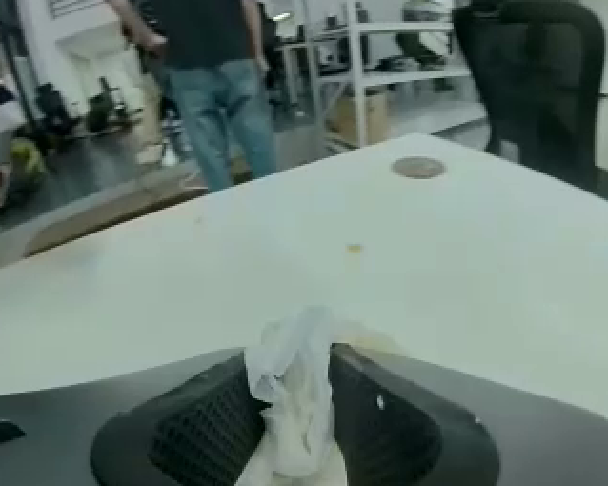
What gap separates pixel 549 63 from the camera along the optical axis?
0.430m

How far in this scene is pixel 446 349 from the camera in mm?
130

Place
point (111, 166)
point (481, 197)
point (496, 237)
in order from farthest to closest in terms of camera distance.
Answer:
point (111, 166) → point (481, 197) → point (496, 237)

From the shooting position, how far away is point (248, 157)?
4.188 feet

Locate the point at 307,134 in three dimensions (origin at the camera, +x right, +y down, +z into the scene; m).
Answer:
(0.038, -0.984, 2.494)

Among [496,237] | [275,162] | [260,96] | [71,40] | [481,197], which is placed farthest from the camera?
[71,40]

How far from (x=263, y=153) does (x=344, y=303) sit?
3.937 ft

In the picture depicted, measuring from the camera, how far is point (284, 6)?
11.692ft

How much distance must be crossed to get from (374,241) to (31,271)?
0.331 meters

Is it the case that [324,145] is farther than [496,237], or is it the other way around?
[324,145]

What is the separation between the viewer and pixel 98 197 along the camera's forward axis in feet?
6.438

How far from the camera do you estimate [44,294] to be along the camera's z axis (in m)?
0.200

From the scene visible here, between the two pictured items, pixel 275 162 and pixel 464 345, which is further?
pixel 275 162

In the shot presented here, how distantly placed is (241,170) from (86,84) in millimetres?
3906

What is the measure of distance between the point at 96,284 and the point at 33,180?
11.466 feet

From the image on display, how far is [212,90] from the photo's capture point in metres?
1.051

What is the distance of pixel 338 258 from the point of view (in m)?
0.196

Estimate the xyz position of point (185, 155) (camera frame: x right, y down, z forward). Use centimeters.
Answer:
(-103.0, -74.9, 231.5)

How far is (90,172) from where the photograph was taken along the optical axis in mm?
2380

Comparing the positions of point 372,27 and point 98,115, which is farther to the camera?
point 98,115

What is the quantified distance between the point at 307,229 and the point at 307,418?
153 mm

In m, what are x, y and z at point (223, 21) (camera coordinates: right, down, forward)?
(-0.308, -0.844, 0.895)

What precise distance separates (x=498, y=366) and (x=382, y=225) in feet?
0.419
